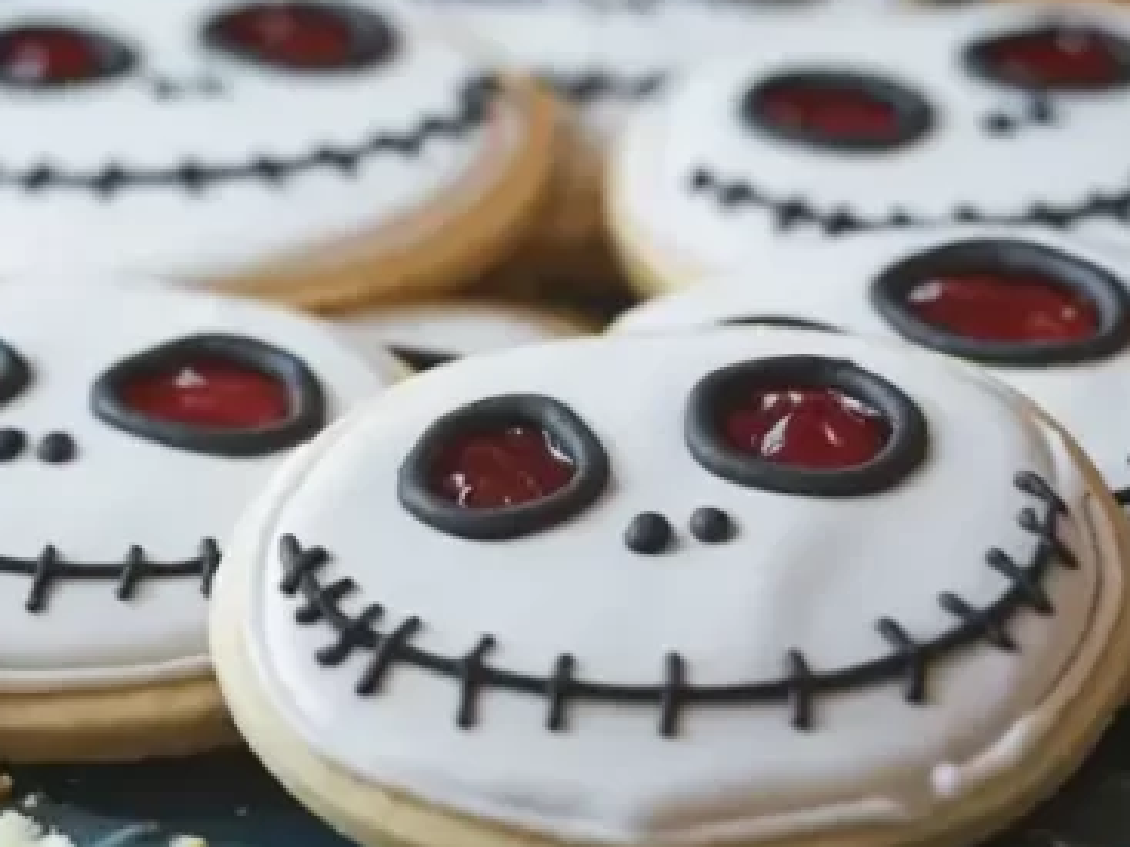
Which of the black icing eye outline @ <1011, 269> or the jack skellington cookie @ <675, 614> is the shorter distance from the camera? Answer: the jack skellington cookie
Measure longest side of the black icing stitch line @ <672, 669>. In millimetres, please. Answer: It comes to about 59 mm.
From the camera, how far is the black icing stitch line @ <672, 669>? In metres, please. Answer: Around 0.319 m.
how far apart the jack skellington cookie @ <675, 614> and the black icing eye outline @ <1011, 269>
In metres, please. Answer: It comes to 0.069 m.
